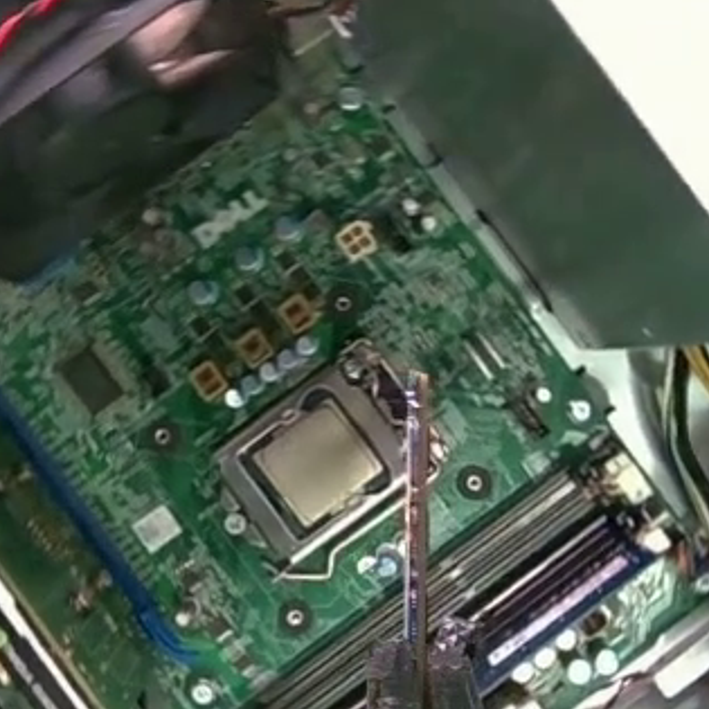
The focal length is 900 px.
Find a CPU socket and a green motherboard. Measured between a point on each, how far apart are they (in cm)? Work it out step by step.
CPU socket: pixel (313, 464), depth ≈ 29.5 cm
Green motherboard: pixel (154, 431), depth ≈ 29.9 cm
Gap across the image ≈ 5.5 cm
Depth gap = 29.9 - 29.5 = 0.4 cm
Distance = √(gap across the image² + depth gap²) = √(5.5² + 0.4²) = 5.5 cm
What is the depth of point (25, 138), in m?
0.184
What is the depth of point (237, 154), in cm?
30.4
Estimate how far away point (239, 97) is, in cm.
23.4
